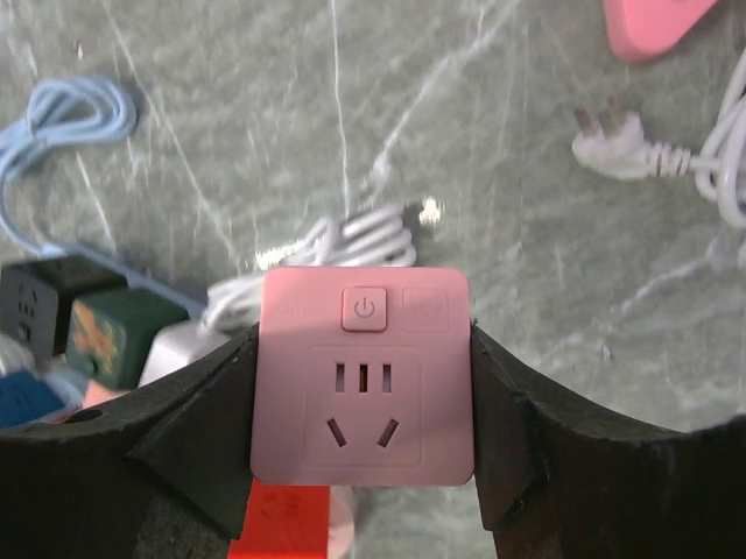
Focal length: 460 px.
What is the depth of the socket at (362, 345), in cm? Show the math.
Actual size: about 5.7 cm
Endpoints: (362, 268), (362, 485)
Size in the image = 485 - 268 = 217 px
Depth = focal length * actual size / size in the image = 460 * 5.7 / 217 = 12.1 cm
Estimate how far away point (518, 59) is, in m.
0.27
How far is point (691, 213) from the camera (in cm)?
25.2
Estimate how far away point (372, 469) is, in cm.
11.6
